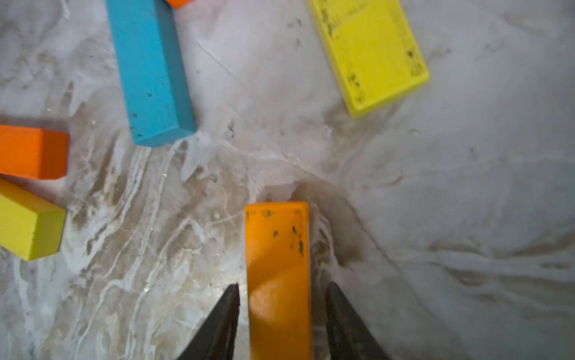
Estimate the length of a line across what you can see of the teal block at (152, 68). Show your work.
True span ≈ 3.2 cm
Endpoints: (120, 75), (183, 63)
Span in the image = √((183 - 120)² + (75 - 63)²) = 64 px
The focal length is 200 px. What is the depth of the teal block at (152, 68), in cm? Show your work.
Distance = focal length · true span / span in the image = 200 · 3.2 / 64 = 10.0 cm
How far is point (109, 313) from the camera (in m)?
0.127
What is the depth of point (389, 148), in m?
0.090
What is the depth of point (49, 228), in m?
0.127
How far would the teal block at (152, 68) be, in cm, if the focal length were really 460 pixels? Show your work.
Distance = focal length · true span / span in the image = 460 · 3.2 / 64 = 23.0 cm
